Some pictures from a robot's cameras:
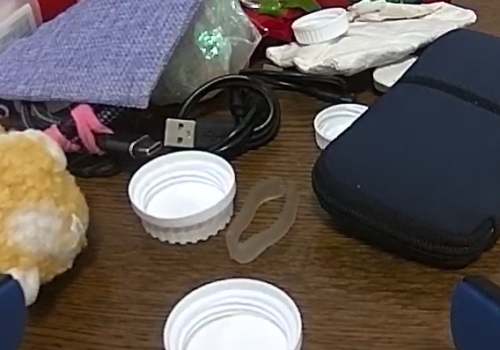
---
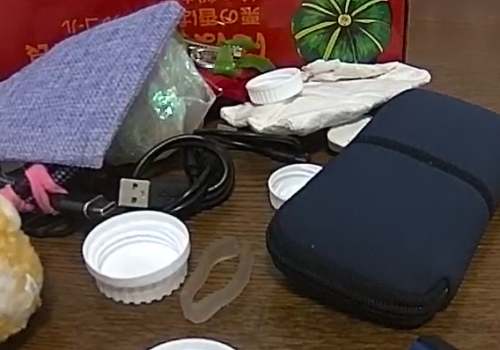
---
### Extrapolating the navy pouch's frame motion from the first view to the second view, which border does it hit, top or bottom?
bottom

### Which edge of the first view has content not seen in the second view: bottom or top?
bottom

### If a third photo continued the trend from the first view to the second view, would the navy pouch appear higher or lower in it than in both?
lower

